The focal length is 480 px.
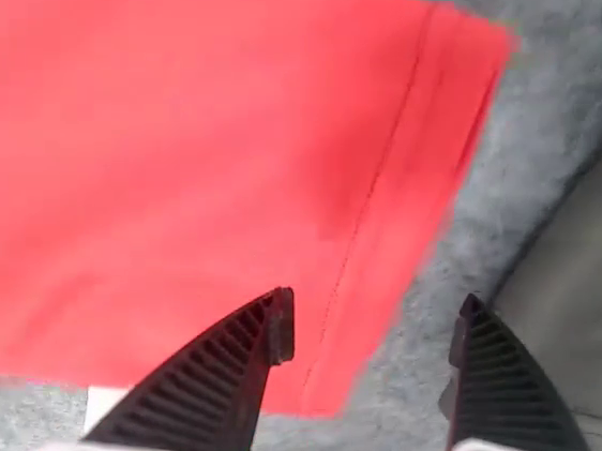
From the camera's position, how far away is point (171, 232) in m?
0.164

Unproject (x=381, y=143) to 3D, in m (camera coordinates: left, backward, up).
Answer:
(-0.026, -0.153, 0.026)

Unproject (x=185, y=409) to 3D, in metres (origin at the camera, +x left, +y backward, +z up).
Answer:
(0.021, -0.090, -0.034)

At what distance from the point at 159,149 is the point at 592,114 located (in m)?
0.133

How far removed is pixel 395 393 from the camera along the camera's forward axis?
21.3 cm

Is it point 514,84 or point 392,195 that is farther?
point 392,195

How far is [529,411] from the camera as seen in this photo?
0.273 feet

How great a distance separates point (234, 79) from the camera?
140 millimetres

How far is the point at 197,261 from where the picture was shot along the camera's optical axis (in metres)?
0.170

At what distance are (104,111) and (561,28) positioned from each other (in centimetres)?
13.3

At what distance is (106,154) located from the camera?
0.150 meters

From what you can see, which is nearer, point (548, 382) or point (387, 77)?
point (548, 382)

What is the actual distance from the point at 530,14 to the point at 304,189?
83 millimetres

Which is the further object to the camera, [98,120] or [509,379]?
[98,120]

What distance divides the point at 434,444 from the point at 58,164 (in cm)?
20.0

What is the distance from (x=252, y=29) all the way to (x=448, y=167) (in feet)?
0.244

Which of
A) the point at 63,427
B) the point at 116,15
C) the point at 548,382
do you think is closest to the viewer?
the point at 548,382

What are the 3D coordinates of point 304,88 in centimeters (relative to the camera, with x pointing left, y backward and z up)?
(-0.1, -14.0, 4.0)

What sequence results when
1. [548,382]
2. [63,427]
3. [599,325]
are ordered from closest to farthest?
1. [548,382]
2. [599,325]
3. [63,427]

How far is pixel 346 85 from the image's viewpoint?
0.458ft

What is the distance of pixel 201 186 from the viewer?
155 millimetres

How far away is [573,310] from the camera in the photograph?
0.496ft
